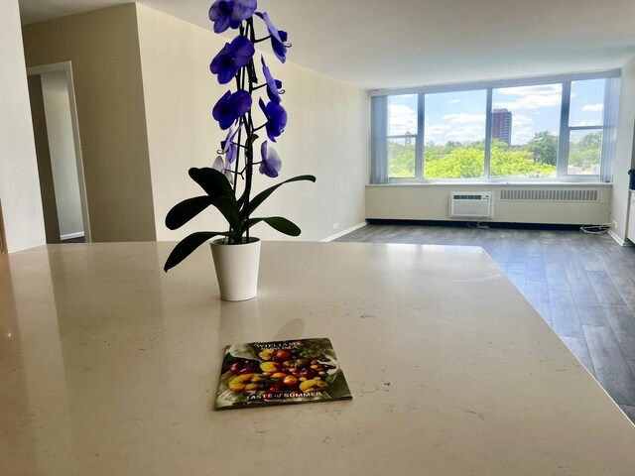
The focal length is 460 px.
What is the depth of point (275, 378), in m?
0.650
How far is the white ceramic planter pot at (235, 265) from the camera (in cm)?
99.0
